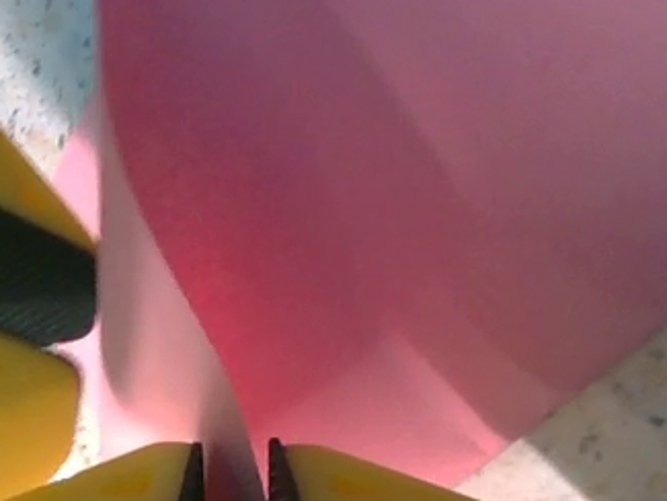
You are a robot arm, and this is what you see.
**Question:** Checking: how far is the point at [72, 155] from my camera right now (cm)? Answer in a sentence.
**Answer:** It's roughly 15.9 centimeters from the lens.

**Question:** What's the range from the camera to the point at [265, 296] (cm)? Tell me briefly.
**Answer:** Somewhere near 13.0 centimeters.

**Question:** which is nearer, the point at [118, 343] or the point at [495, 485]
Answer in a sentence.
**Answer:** The point at [495, 485] is nearer.

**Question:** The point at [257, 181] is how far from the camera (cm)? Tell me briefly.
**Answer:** Depth: 12.7 centimeters.

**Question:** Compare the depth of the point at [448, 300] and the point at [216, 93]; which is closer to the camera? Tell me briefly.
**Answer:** Should be the point at [448, 300].

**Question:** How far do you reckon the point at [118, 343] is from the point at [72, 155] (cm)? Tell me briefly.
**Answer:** About 4.3 centimeters, straight-line.

